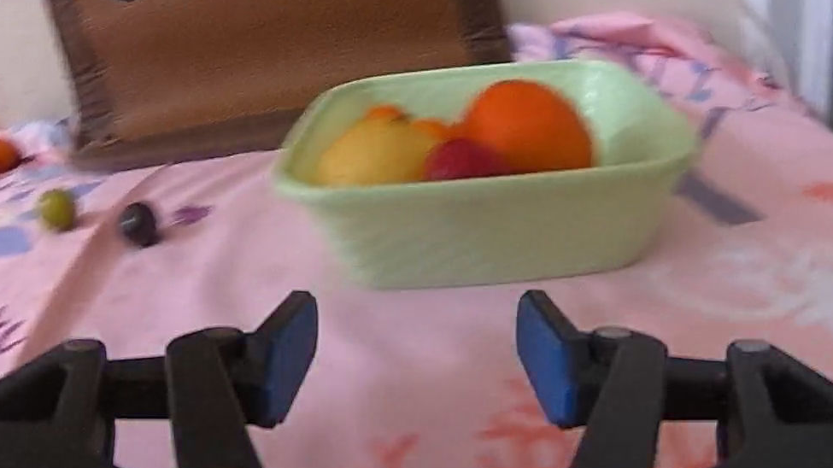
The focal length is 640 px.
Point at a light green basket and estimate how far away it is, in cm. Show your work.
Location: (582, 220)
Endpoints: (278, 191), (694, 157)
Apparent size = √((694 − 278)² + (191 − 157)²) = 417 px
Real size ≈ 15.3 cm
Depth = focal length × real size / apparent size = 640 × 15.3 / 417 = 23.5 cm
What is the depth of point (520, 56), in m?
0.506
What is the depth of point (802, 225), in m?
0.251
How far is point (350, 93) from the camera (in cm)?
36.8
